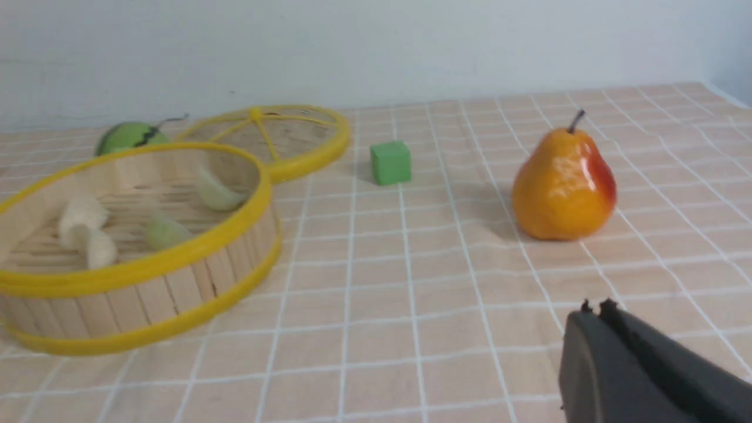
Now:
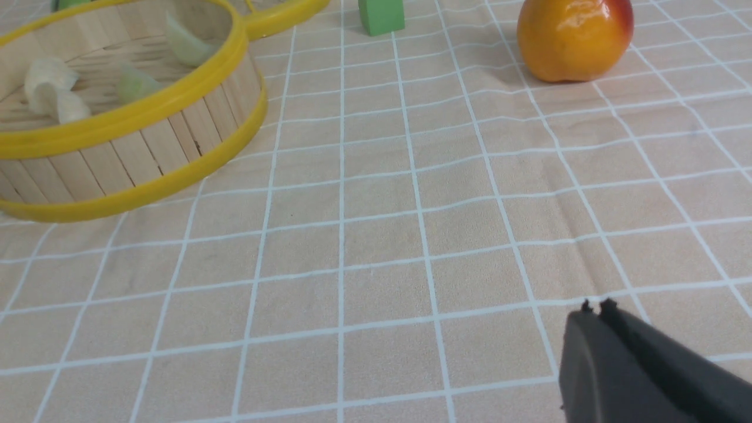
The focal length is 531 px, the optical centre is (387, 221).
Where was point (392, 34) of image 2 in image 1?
[399, 184]
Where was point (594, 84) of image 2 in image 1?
[582, 244]
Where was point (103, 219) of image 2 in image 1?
[115, 354]
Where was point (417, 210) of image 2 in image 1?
[416, 358]
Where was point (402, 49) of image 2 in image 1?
[407, 199]
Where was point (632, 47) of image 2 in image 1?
[617, 210]
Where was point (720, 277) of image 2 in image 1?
out of view
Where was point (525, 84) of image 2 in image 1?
[518, 240]
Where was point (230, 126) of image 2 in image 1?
[245, 268]
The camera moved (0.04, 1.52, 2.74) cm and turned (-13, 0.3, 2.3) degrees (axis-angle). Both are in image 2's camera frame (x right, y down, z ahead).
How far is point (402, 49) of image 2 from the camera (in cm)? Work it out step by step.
In image 1: (407, 199)
Lens distortion: small
Corrected for the turn = (407, 199) rotated by (13, -0.3, -2.3) degrees = (401, 74)
Parallax in y = 74 - 49 = 25 px
Pixels from centre = 74 - 221 = -147 px
Depth = (focal length · move down - pixels from centre · move ahead) / parallax = (531 · 1.52 - (-147) · 2.74) / 25 = (807.12 - (-402.78)) / 25 = 1209.9 / 25 = 48.4 cm
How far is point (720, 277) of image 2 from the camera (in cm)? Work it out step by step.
In image 1: out of view, so can't triangulate
Depth by eye ≈ 26.2 cm
